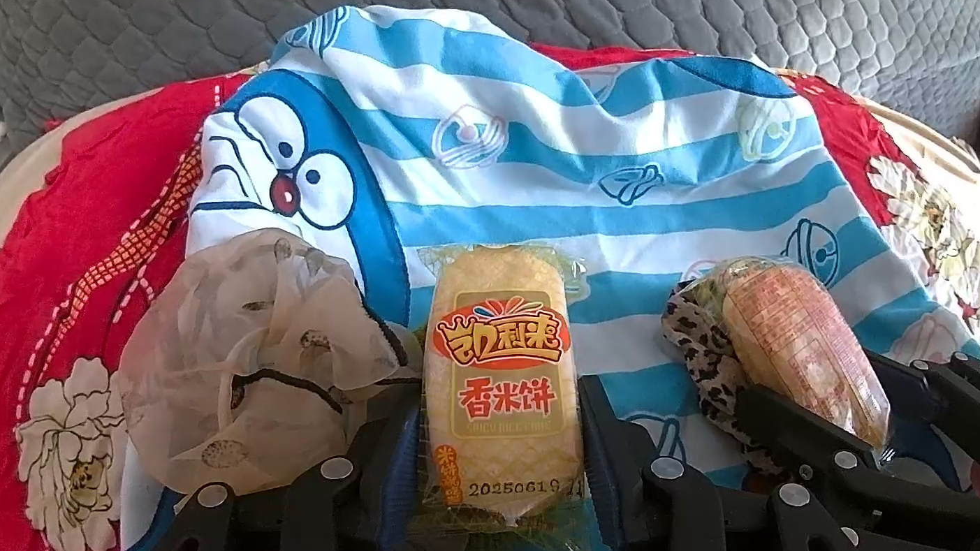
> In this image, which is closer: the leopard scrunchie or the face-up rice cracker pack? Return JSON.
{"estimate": "face-up rice cracker pack"}
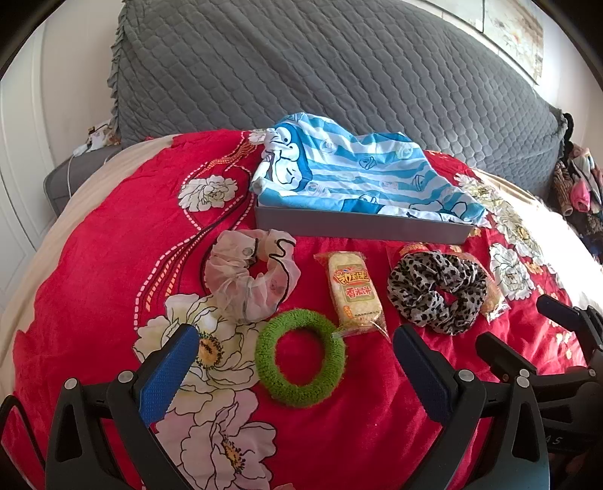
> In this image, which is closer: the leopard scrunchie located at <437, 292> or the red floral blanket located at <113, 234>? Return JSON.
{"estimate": "leopard scrunchie"}
